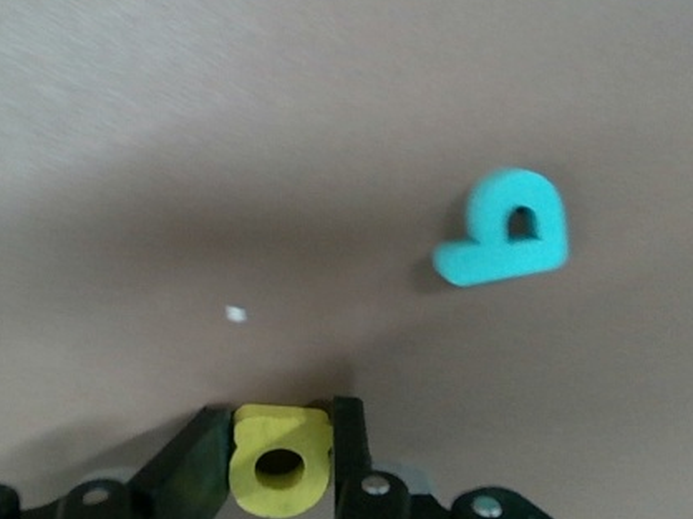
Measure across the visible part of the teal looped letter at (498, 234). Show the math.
True span ≈ 2.6 cm
Edges: (486, 175), (507, 278)
Span in pixels = √((507 − 486)² + (278 − 175)²) = 105 px
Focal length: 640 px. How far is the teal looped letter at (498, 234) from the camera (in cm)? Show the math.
Distance = focal length × true span ÷ span in pixels = 640 × 2.6 ÷ 105 = 15.8 cm
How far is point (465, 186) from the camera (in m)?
0.160
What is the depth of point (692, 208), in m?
0.171
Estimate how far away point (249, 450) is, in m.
0.150
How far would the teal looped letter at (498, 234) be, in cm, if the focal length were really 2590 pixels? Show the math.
Distance = focal length × true span ÷ span in pixels = 2590 × 2.6 ÷ 105 = 64.1 cm
